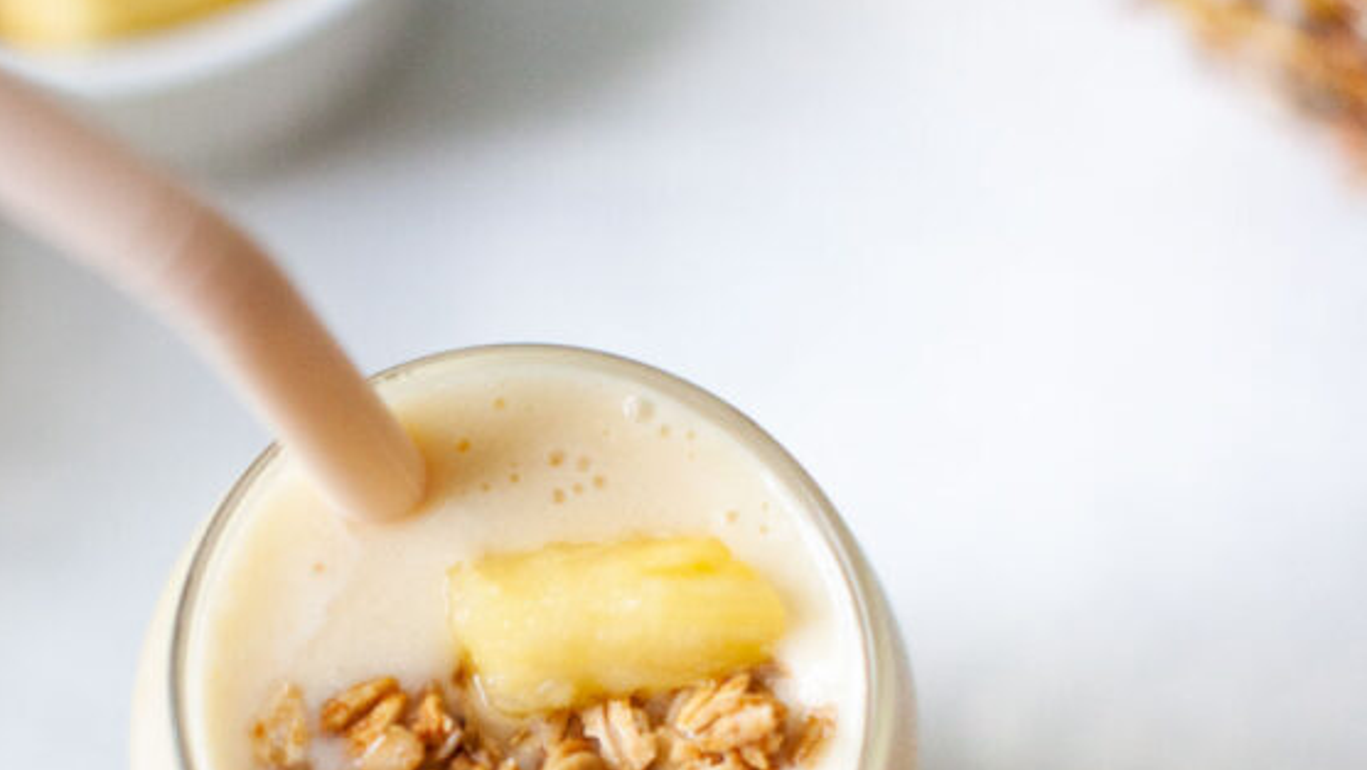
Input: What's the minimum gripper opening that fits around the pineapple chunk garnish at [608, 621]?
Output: 14 mm
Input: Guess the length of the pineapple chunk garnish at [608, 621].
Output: 30 mm
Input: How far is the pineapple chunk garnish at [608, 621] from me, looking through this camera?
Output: 343 mm
